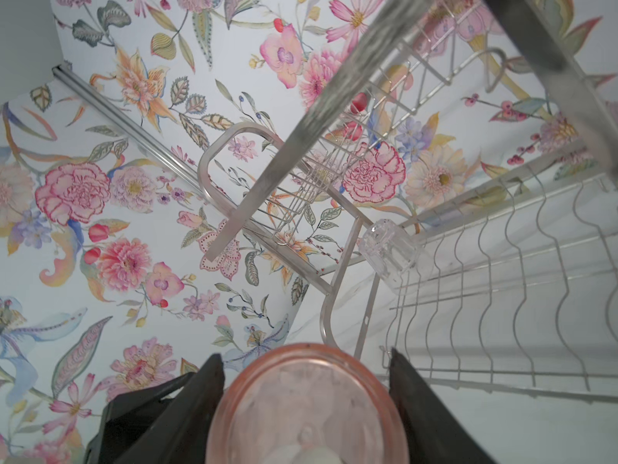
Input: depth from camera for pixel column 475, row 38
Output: Around 339 millimetres.
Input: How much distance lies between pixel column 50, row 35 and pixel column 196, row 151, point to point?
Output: Around 451 millimetres.
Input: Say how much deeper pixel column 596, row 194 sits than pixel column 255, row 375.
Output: Around 237 millimetres.
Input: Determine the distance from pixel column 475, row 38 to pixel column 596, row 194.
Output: Around 240 millimetres.
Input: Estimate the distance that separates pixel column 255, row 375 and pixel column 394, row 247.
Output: Around 330 millimetres.
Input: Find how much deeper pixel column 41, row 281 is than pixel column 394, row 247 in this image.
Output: Around 197 millimetres.
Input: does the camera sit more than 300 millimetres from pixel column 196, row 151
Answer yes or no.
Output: Yes.
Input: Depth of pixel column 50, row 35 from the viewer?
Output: Around 644 millimetres.
